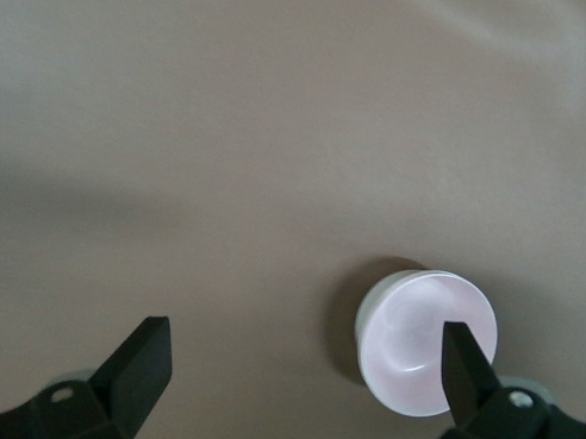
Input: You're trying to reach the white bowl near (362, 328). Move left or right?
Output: It's right for the white bowl near (362, 328).
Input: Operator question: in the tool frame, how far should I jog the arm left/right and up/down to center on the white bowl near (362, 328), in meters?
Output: The gripper should go 0.031 m to the right and 0.079 m down.
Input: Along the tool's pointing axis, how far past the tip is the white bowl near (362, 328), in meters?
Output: It's 0.195 m.
